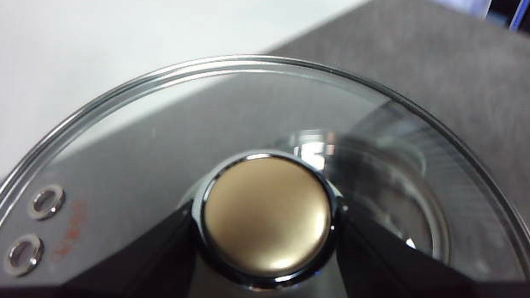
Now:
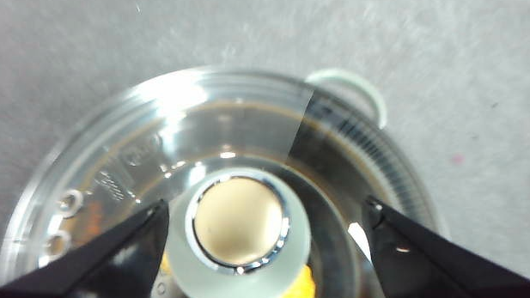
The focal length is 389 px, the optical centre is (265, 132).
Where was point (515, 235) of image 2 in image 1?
out of view
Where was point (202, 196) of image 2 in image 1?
moved
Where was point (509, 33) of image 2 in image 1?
out of view
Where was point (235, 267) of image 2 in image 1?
moved
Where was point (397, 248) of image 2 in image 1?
on the gripper
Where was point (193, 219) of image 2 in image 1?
moved
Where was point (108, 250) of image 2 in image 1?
on the gripper
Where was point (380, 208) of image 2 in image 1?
on the gripper
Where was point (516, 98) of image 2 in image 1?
out of view
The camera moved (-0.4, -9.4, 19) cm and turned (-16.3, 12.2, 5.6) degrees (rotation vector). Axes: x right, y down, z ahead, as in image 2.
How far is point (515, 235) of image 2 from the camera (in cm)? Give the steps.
Same point in image 1: out of view, so can't triangulate
Depth by eye ~ 37.5 cm
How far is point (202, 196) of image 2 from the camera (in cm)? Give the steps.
Same point in image 1: it moved, so can't triangulate
Depth by eye ~ 17.8 cm
